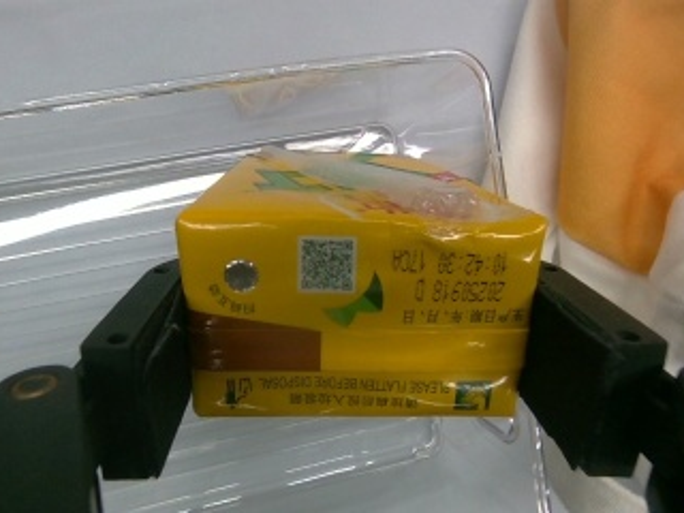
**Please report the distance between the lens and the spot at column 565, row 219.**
20 centimeters

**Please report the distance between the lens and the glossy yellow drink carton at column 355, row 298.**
8 centimeters

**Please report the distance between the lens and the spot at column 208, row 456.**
20 centimeters

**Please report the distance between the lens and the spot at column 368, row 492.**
21 centimeters

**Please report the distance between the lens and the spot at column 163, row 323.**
7 centimeters

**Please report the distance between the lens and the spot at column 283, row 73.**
19 centimeters

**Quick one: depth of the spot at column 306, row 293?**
8 centimeters

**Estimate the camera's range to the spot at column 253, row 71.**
19 centimeters

